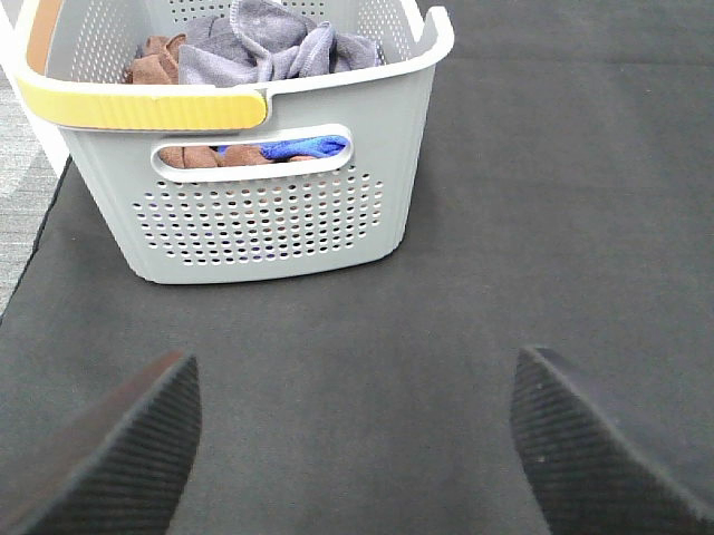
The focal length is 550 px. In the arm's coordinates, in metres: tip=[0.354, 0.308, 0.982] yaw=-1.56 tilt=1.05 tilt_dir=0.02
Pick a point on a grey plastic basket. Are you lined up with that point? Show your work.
Grey plastic basket: pixel (280, 223)
Where the gripper would land if it went straight down: below the image
Gap right in the image ≈ -0.051 m
Gap up in the image ≈ 0.207 m
Image right, in the arm's axes = (cos(yaw), sin(yaw)) = (cos(-1.56), sin(-1.56)) = (0.011, -1.000)
Image up, in the arm's axes = (-sin(yaw), cos(yaw)) = (1.000, 0.011)
Move = gap right · image right + gap up · image up = -0.051 · (0.011, -1.000) + 0.207 · (1.000, 0.011) = (0.206, 0.053) m
Target = tip + move = (0.354, 0.308) + (0.206, 0.053) = (0.560, 0.361) m
Distance to move = √(0.206² + 0.053²) = 0.213 m
Lined up (within 0.02 m)? 0.213 ≥ 0.02, so no
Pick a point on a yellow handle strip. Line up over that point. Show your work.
Yellow handle strip: pixel (146, 108)
Where the gripper would land if it went straight down: below the image
Gap right in the image ≈ -0.110 m
Gap up in the image ≈ 0.191 m
Image right, in the arm's axes = (cos(yaw), sin(yaw)) = (cos(-1.56), sin(-1.56)) = (0.011, -1.000)
Image up, in the arm's axes = (-sin(yaw), cos(yaw)) = (1.000, 0.011)
Move = gap right · image right + gap up · image up = -0.110 · (0.011, -1.000) + 0.191 · (1.000, 0.011) = (0.190, 0.112) m
Target = tip + move = (0.354, 0.308) + (0.190, 0.112) = (0.544, 0.420) m
Distance to move = √(0.190² + 0.112²) = 0.221 m
Lined up already (within 0.02 m)? 0.221 ≥ 0.02, so no
